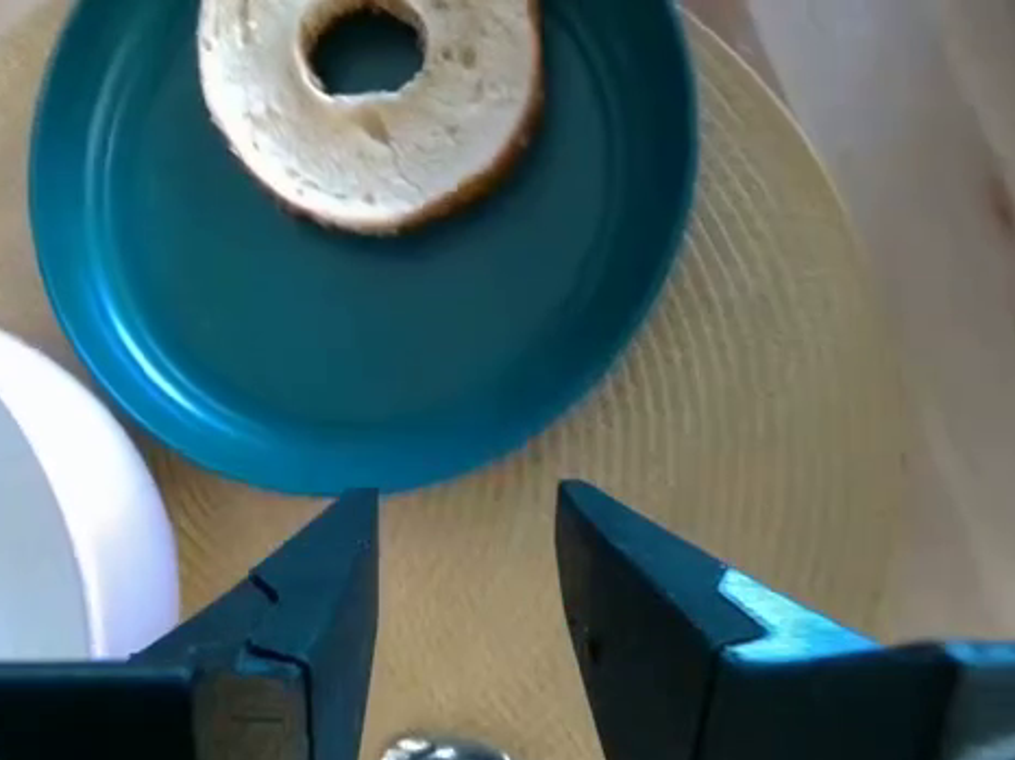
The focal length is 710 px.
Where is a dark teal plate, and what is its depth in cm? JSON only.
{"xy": [336, 360], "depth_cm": 22.1}
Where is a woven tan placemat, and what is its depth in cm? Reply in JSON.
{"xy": [739, 427], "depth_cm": 20.7}
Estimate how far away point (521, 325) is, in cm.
20.6
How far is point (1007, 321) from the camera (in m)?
0.197
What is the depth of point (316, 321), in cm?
22.4
